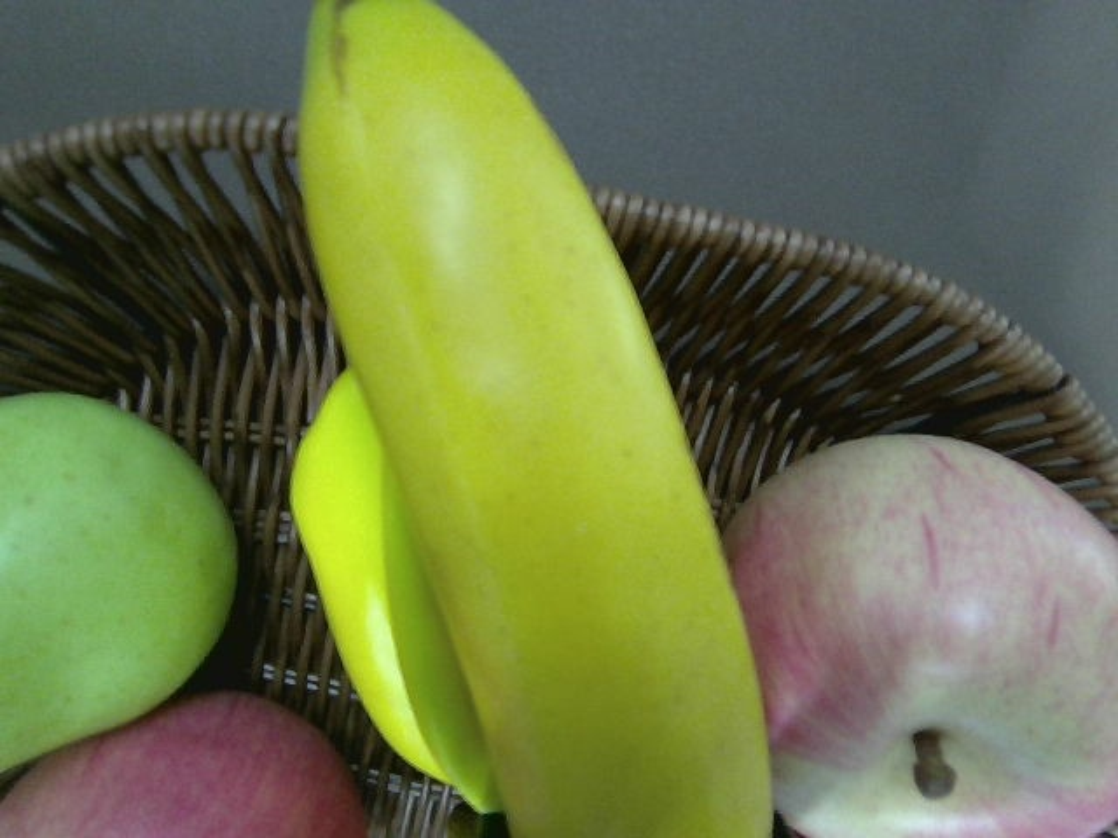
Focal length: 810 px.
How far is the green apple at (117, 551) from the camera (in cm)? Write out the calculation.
Real size: about 6.0 cm
Endpoints: (117, 409), (117, 723)
Size in pixels = 723 - 409 = 314 px
Distance from the camera = focal length * real size / size in pixels = 810 * 6.0 / 314 = 15.5 cm
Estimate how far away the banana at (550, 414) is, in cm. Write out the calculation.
Real size: about 3.3 cm
Endpoints: (392, 469), (665, 375)
Size in pixels = sqrt((665 - 392)^2 + (469 - 375)^2) = 289 px
Distance from the camera = focal length * real size / size in pixels = 810 * 3.3 / 289 = 9.2 cm
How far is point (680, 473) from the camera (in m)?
0.092
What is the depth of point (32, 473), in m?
0.141
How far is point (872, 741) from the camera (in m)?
0.136
